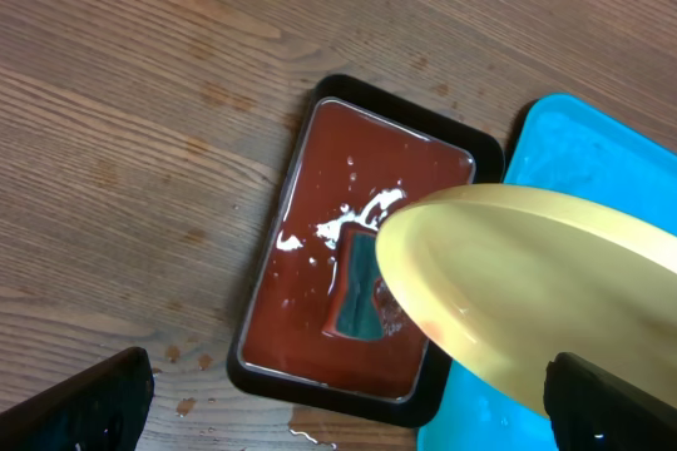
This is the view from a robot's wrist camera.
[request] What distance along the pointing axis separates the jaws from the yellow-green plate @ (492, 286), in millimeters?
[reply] 123
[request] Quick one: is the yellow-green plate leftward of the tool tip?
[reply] No.
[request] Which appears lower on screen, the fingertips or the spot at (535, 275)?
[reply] The fingertips.
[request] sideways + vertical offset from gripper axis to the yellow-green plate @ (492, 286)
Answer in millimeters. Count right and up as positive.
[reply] [82, -61]
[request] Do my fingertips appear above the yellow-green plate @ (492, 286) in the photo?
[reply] No.
